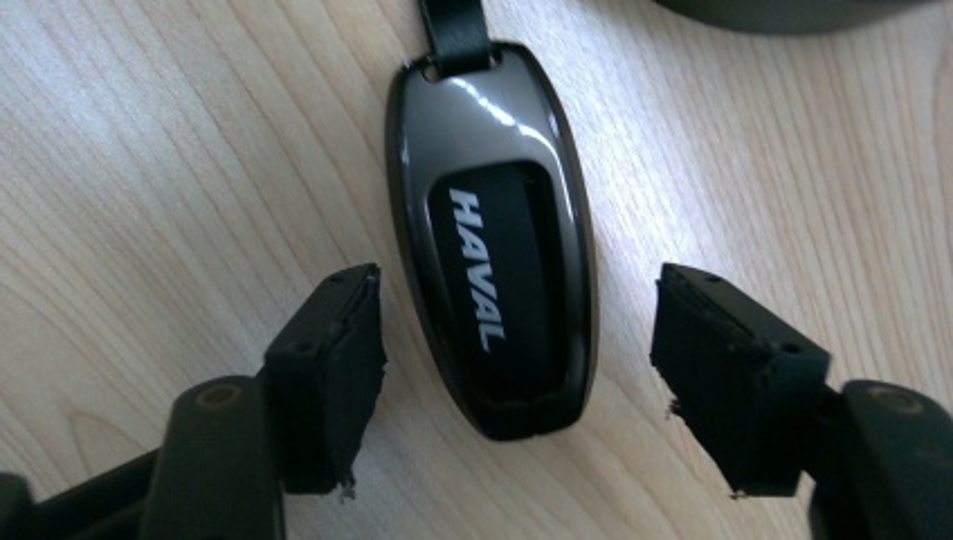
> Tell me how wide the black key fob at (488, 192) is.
4.2 centimetres.
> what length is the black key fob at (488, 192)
8.4 centimetres.
